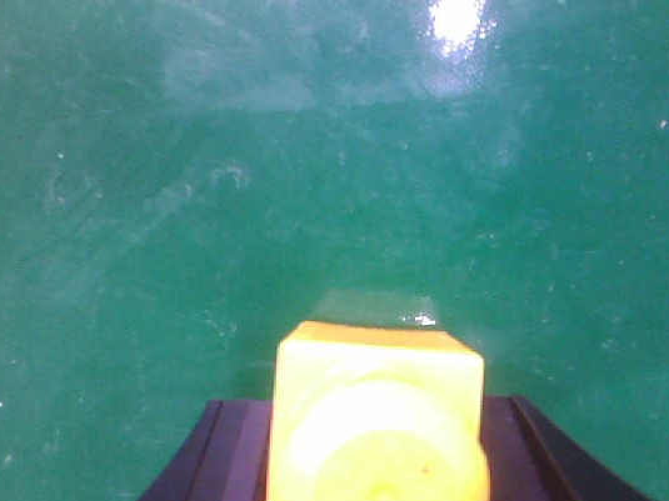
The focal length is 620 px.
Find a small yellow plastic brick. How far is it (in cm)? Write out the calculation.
Position in the image: (378, 500)
Endpoints: (269, 459), (487, 472)
Size in the image = sqrt((487 - 269)^2 + (472 - 459)^2) = 218 px
True size: about 3.3 cm
Depth = focal length * true size / size in the image = 620 * 3.3 / 218 = 9.4 cm
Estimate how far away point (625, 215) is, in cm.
14.0
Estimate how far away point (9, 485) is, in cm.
14.9
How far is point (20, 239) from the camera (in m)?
0.144
